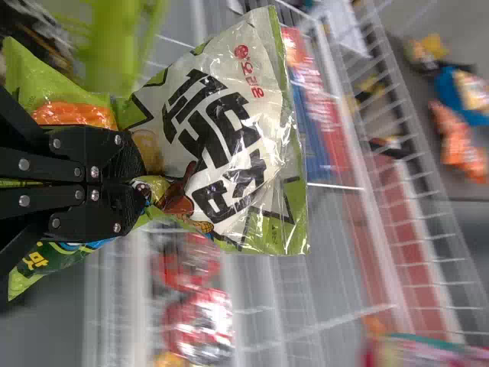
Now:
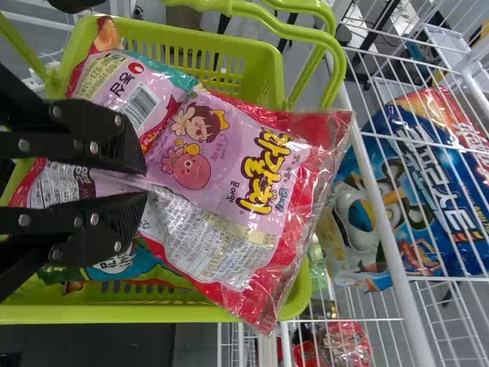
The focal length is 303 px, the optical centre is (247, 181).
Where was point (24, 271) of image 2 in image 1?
on the gripper
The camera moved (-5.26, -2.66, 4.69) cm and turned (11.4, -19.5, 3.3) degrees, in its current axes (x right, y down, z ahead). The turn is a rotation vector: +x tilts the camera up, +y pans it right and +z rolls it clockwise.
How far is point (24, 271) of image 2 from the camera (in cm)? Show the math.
In image 1: it moves with the camera, so can't triangulate
Depth ≈ 9.9 cm
